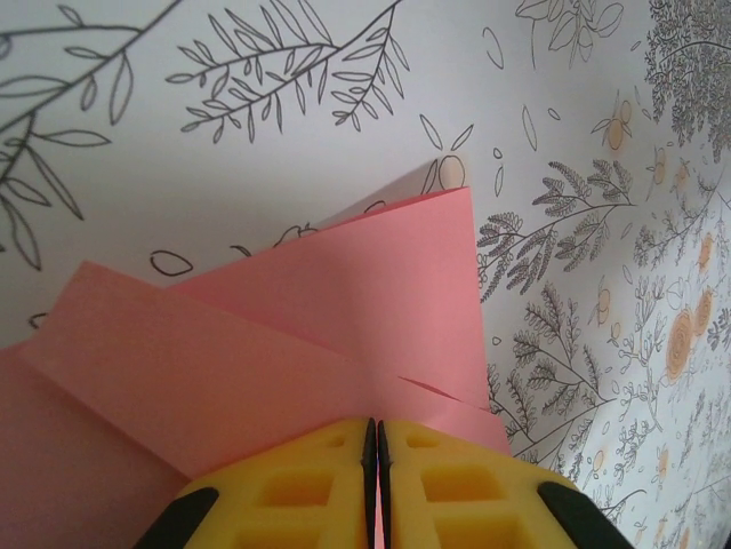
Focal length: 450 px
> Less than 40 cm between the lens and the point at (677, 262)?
Yes.
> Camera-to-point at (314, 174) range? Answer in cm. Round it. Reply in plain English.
The point at (314, 174) lies at roughly 8 cm from the camera.
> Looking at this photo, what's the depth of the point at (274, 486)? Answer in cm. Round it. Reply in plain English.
The distance from the camera to the point at (274, 486) is 7 cm.
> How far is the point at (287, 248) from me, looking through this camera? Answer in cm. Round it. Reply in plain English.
The image puts the point at (287, 248) at a depth of 8 cm.
